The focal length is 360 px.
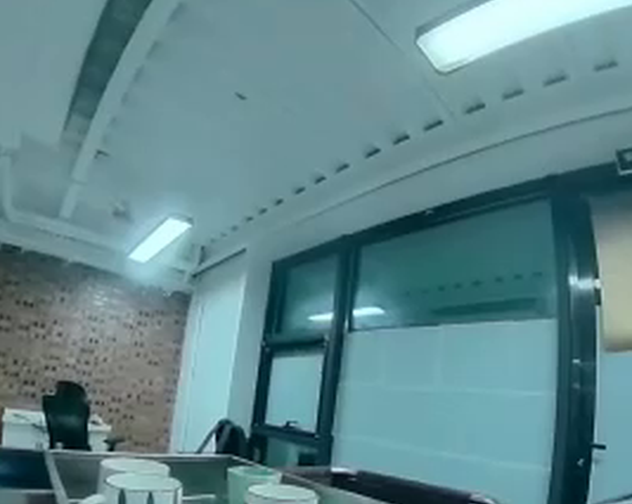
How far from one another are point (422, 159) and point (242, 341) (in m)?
2.173

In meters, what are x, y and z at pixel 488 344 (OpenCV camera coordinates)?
(0.993, 0.479, 1.881)

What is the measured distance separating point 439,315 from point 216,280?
2.586 m

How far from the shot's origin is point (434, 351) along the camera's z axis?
6.950ft

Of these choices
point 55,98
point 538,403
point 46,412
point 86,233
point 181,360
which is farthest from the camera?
point 181,360

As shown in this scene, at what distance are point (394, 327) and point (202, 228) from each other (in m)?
2.301

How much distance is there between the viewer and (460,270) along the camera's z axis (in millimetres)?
2239

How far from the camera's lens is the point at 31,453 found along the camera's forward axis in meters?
0.363

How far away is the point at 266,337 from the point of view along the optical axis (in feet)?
11.028

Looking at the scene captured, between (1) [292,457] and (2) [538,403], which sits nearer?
(2) [538,403]

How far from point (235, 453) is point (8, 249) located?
10.502 ft

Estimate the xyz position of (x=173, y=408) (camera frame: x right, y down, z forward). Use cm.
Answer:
(-174.2, 177.8, 382.3)

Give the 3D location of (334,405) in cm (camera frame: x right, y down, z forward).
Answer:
(14.4, 113.7, 249.2)

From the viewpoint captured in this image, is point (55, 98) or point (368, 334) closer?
point (55, 98)

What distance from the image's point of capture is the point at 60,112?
183.7 centimetres

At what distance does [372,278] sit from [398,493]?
219.5 centimetres

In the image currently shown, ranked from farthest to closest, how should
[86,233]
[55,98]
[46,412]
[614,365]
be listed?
1. [86,233]
2. [46,412]
3. [55,98]
4. [614,365]

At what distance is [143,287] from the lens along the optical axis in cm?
405.7

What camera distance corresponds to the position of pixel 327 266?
321.6 cm

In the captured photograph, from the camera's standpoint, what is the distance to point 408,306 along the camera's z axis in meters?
2.422

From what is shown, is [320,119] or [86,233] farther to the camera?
[86,233]

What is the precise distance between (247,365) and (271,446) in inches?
31.35

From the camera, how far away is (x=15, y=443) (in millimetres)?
2332
